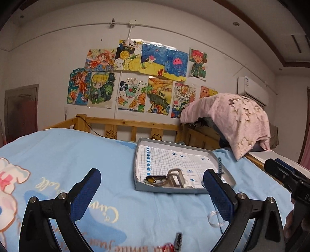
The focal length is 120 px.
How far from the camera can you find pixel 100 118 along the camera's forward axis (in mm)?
1097

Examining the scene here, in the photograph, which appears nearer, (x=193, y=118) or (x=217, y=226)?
(x=217, y=226)

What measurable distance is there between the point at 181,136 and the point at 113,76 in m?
0.913

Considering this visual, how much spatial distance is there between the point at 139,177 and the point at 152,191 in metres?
0.064

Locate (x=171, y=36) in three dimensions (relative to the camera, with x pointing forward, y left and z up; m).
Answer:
(1.104, -0.186, 1.005)

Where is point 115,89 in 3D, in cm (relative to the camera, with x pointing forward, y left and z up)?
(111.0, 37.9, 36.0)

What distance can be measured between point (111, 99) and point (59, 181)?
1.031 m

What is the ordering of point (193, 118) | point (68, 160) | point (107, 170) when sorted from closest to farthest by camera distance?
point (68, 160) → point (107, 170) → point (193, 118)

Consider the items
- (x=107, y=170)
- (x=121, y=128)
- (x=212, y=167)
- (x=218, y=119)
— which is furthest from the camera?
(x=121, y=128)

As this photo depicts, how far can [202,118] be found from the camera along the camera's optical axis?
96.6 cm

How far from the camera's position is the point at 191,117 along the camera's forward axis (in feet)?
3.425

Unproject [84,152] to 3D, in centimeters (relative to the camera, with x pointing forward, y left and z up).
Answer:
(31.1, 20.4, -7.2)

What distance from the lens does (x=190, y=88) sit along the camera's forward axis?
1.263m

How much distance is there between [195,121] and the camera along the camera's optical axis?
102.1 cm

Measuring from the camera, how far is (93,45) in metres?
0.962

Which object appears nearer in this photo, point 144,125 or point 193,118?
point 193,118

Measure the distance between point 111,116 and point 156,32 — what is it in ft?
3.379

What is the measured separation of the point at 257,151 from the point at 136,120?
1087 millimetres

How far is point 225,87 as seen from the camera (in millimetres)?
1360

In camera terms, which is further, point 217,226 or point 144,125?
point 144,125

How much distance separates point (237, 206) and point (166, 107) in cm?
122.5

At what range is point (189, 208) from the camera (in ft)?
0.824

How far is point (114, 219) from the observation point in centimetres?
18.9
